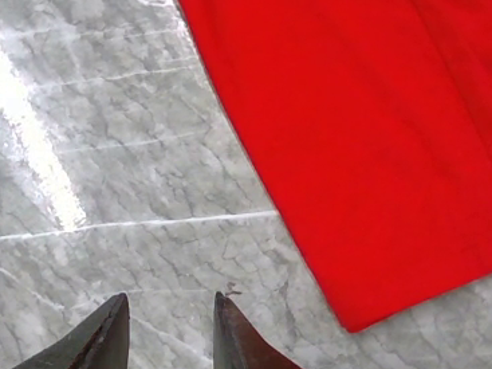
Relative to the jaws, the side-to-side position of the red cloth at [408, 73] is 106mm to the right.
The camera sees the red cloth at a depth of 242mm.
